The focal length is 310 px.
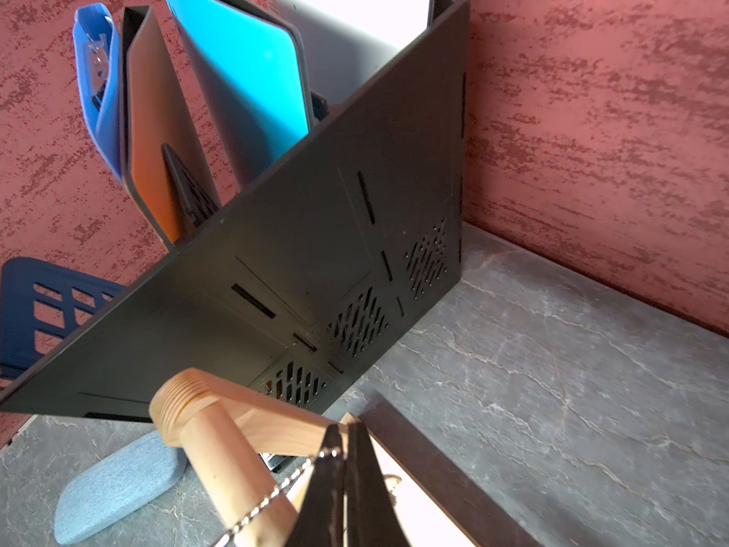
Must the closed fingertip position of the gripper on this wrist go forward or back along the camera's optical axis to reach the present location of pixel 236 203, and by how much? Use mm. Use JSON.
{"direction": "forward", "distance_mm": 24}

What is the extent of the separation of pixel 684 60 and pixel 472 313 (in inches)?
9.42

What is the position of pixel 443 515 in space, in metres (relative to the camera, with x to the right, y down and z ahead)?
(0.061, 0.178, 0.251)

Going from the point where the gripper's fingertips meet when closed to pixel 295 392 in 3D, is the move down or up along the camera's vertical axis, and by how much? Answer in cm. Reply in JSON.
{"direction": "down", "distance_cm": 4.8}

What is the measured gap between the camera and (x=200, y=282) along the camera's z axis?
0.425ft

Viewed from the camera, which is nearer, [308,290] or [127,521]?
[308,290]

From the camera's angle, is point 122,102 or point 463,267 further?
point 463,267

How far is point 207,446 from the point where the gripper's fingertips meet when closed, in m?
0.05

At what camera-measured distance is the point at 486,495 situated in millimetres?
280

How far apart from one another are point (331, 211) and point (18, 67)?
1.492ft

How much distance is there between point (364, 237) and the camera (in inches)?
7.72

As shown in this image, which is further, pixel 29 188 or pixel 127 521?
pixel 29 188

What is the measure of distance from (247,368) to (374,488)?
0.489ft

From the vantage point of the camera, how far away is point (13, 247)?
0.38 metres

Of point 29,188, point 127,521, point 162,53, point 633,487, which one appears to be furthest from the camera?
point 29,188

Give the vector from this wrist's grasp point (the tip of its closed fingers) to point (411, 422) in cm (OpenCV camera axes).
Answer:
(5.2, 9.2, 22.4)

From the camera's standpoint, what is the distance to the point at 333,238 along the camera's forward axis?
0.572 feet

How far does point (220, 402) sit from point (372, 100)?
0.14m

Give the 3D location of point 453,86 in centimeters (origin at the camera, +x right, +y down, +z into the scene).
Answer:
(4.9, -9.7, 17.1)

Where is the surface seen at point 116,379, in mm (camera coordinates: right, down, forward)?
(-110, 44, 130)

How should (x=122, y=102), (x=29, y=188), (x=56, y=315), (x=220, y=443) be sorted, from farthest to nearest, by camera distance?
(x=29, y=188) → (x=56, y=315) → (x=122, y=102) → (x=220, y=443)

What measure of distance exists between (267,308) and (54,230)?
0.46 m

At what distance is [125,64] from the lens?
15.1 centimetres

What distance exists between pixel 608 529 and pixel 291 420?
277 mm

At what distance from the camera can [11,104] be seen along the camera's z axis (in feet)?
1.08

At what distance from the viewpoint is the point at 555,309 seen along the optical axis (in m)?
0.34

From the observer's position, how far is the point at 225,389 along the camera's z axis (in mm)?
123
